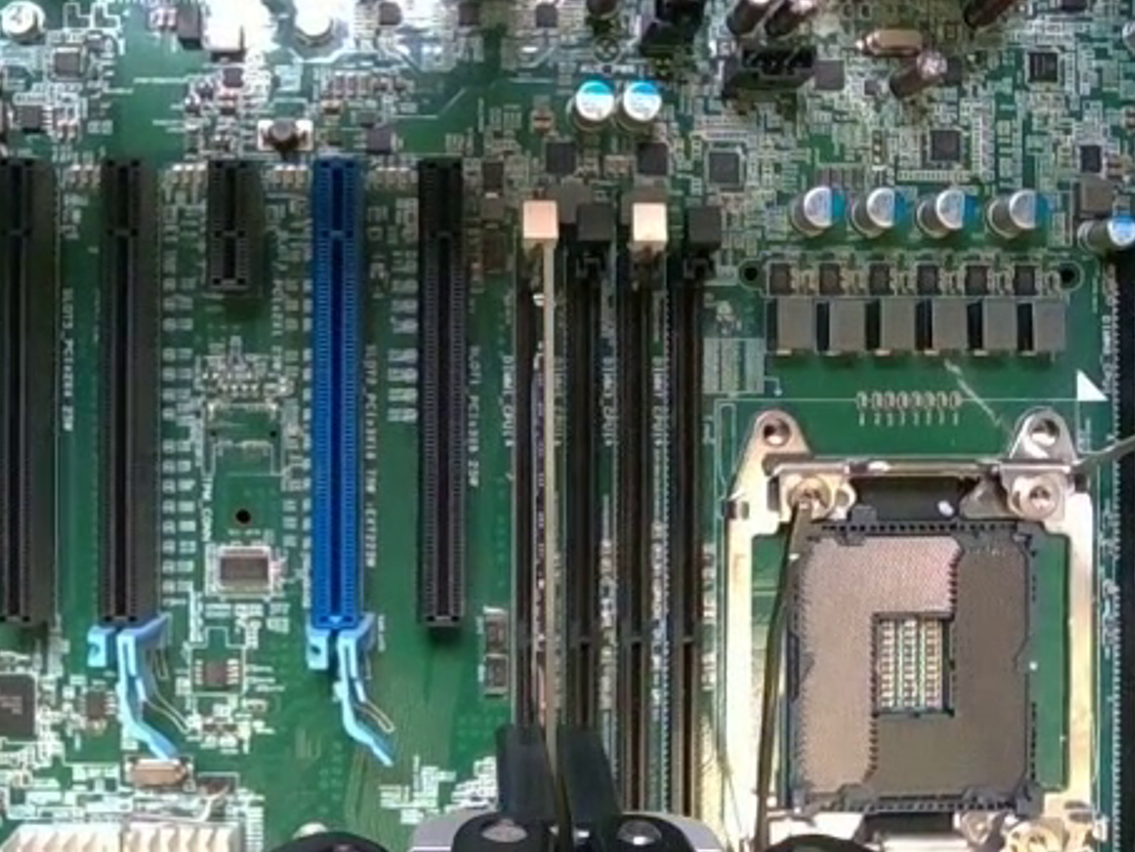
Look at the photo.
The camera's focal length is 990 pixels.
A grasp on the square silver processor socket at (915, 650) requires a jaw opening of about 4.6 centimeters.
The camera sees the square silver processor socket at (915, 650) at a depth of 20.1 centimeters.
